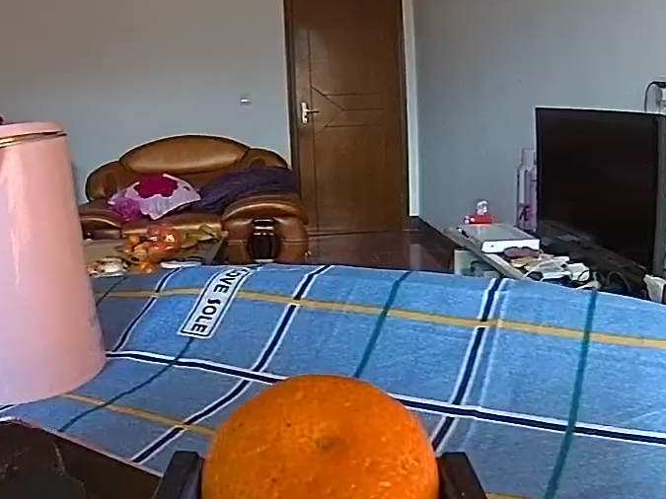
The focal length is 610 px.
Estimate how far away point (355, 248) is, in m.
4.172
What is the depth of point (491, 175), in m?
3.047
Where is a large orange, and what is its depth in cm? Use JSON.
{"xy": [321, 474], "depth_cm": 10.0}
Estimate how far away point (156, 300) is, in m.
0.563
